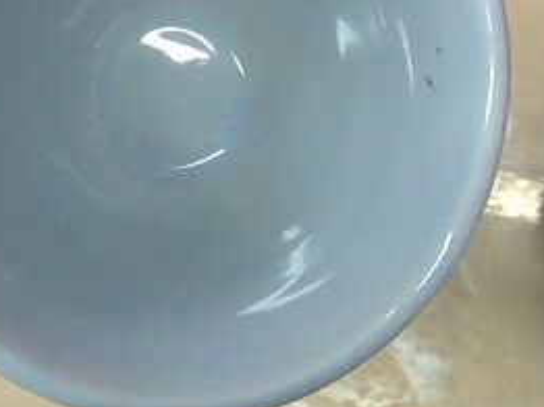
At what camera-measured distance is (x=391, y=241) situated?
0.12 meters

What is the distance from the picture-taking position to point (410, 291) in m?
0.11

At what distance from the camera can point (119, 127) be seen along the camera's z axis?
140 mm

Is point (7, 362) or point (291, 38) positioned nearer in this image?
point (7, 362)

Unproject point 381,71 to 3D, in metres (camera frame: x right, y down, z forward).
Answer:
(0.016, -0.019, 0.127)

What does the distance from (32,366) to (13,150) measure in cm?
3.8

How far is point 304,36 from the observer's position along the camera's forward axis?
0.446ft

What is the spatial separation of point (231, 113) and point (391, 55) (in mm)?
32

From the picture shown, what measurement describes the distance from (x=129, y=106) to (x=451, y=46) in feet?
0.18

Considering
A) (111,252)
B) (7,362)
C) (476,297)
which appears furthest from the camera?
(476,297)

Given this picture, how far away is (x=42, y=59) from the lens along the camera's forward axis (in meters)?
0.13

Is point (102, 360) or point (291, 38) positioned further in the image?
point (291, 38)

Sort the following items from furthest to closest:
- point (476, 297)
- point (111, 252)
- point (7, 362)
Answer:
1. point (476, 297)
2. point (111, 252)
3. point (7, 362)

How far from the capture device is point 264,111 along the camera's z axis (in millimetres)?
143

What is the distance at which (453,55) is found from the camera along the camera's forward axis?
0.375 feet

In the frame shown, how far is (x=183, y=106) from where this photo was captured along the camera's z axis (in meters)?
0.14

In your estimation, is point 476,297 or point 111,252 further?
point 476,297

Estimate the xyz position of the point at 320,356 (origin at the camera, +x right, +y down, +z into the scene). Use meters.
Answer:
(0.007, 0.021, 0.112)

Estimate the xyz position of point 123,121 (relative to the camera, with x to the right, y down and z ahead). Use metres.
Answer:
(-0.026, -0.014, 0.140)

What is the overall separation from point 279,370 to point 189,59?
0.06 metres

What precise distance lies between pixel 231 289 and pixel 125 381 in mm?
25

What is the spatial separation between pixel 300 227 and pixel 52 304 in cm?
4.1

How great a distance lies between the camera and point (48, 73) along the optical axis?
0.13 m
